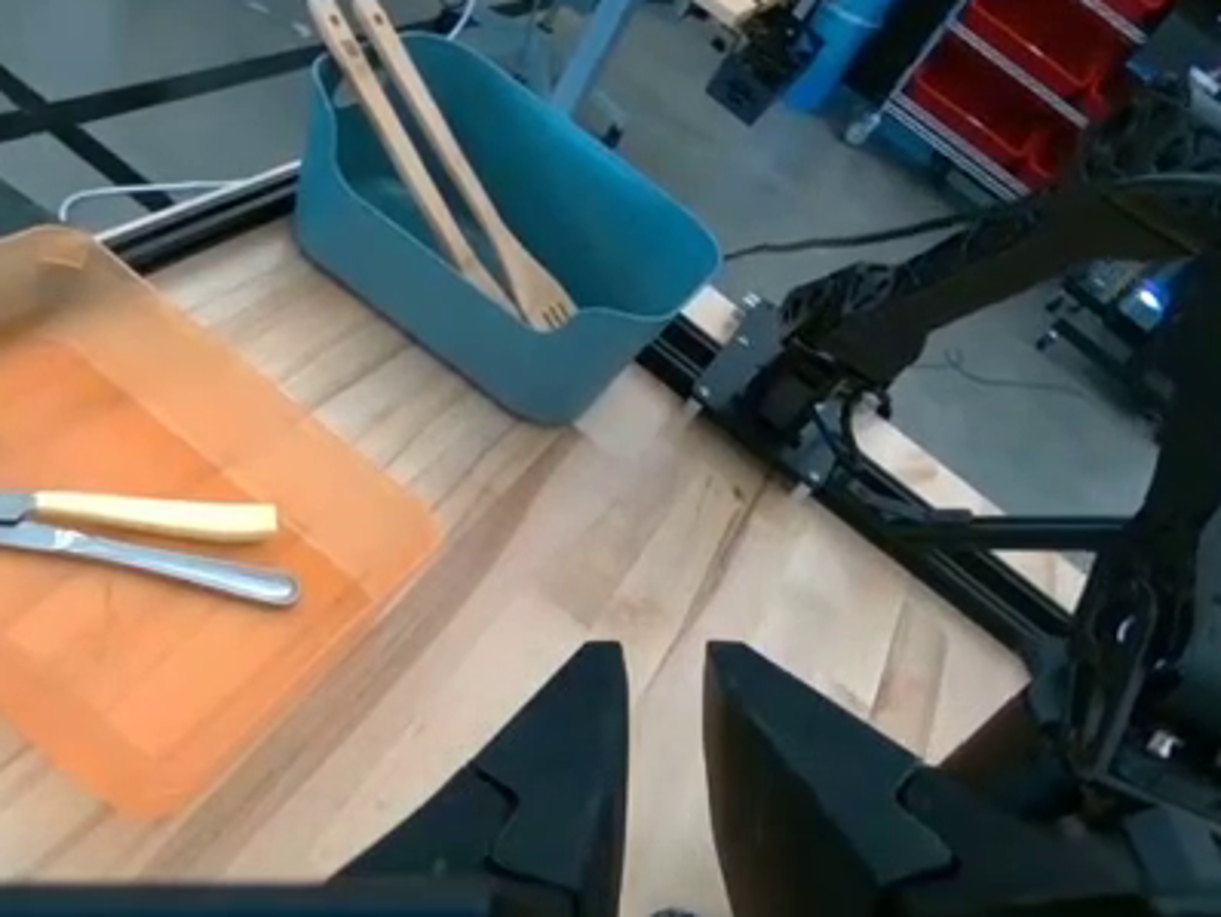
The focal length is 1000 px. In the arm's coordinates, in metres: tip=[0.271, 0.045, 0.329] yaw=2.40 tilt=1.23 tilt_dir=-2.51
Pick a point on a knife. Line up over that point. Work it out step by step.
Knife: at (219, 522)
Going straight down, the gripper lands: below the image
Offset right in the image ~ -0.051 m
Offset up in the image ~ 0.290 m
Image right, in the arm's axes = (cos(yaw), sin(yaw)) = (cos(2.40), sin(2.40)) = (-0.737, 0.675)
Image up, in the arm's axes = (-sin(yaw), cos(yaw)) = (-0.675, -0.737)
Move = offset right * image right + offset up * image up = -0.051 * (-0.737, 0.675) + 0.290 * (-0.675, -0.737) = (-0.158, -0.248) m
Target = tip + move = (0.271, 0.045) + (-0.158, -0.248) = (0.113, -0.203) m
Length of the move = sqrt((-0.158)**2 + (-0.248)**2) = 0.294 m
Already lined up (within 0.02 m)? 0.294 >= 0.02, so no
